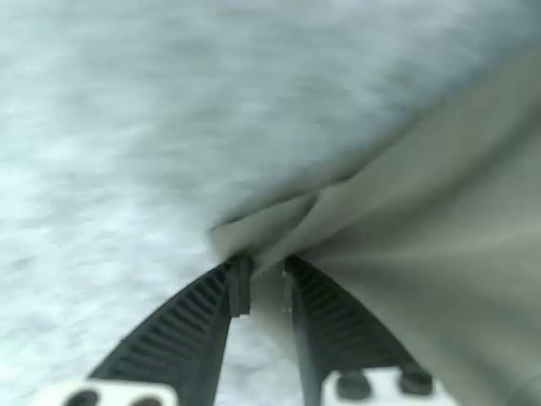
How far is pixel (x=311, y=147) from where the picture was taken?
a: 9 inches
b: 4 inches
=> b: 4 inches
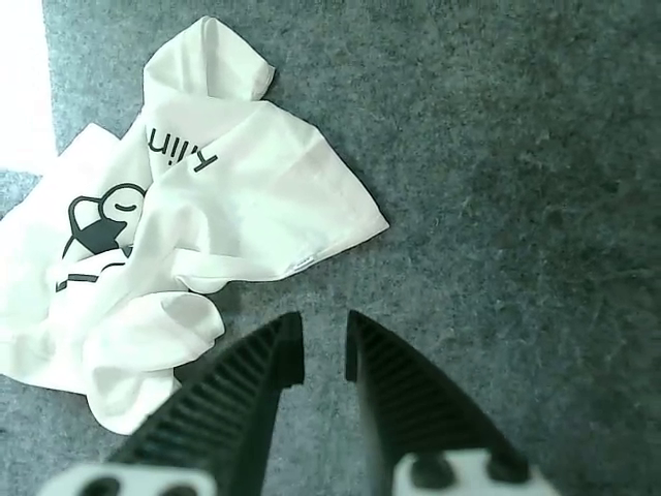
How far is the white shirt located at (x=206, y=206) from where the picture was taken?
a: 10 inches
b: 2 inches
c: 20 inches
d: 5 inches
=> a: 10 inches
